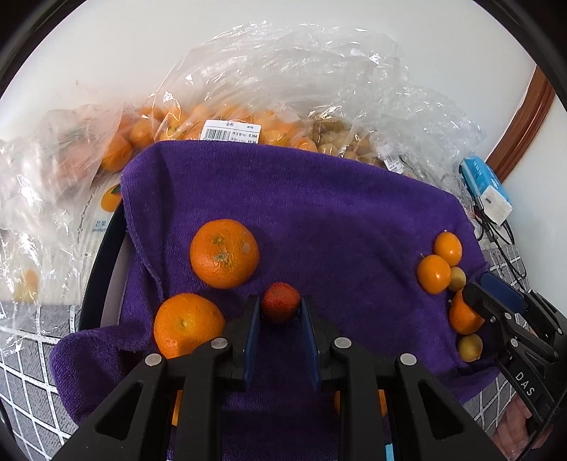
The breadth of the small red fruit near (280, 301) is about 0.020m.
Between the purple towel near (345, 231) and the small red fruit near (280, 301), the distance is 0.089m.
